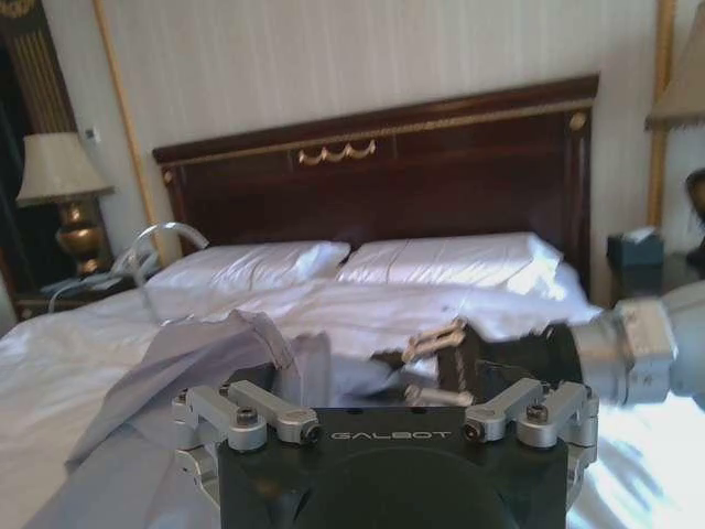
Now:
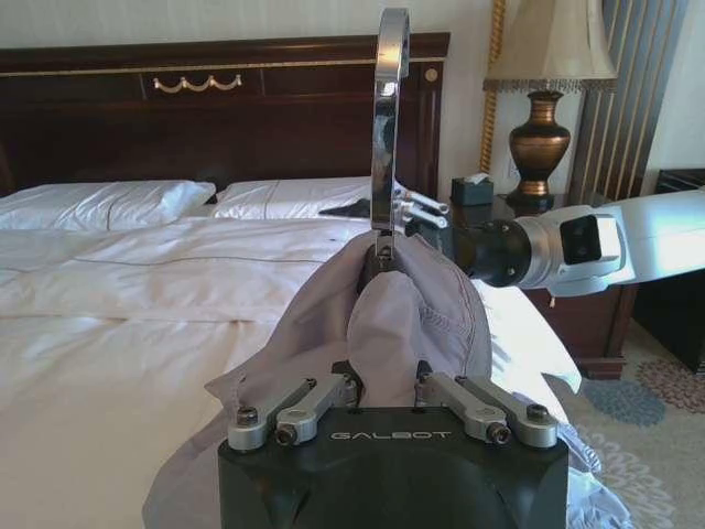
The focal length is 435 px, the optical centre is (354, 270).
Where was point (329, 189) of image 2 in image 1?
[458, 249]
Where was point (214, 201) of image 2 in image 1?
[345, 261]
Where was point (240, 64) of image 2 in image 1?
[374, 132]
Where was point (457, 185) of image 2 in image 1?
[614, 243]
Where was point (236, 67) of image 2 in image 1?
[370, 135]
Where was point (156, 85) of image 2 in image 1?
[301, 158]
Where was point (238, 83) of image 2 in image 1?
[372, 149]
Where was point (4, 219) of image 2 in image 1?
[176, 278]
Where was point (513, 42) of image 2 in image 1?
[684, 71]
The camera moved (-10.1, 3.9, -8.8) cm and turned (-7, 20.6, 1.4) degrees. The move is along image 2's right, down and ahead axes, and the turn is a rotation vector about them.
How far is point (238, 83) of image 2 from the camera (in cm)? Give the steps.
Match in image 1: (372, 149)
Lens distortion: small
Without the rotation = (372, 149) rotated by (7, -20.6, -1.4) degrees = (204, 82)
Parallax in x = 204 - 238 = -34 px
Pixels from centre = 204 - 354 = -150 px
Depth = (focal length × move right - pixels from centre × move ahead) / parallax = (435 × (-10.1) - (-150) × (-8.8)) / (-34) = (-4393.5 - 1320) / (-34) = -5713.5 / (-34) = 168.0 cm
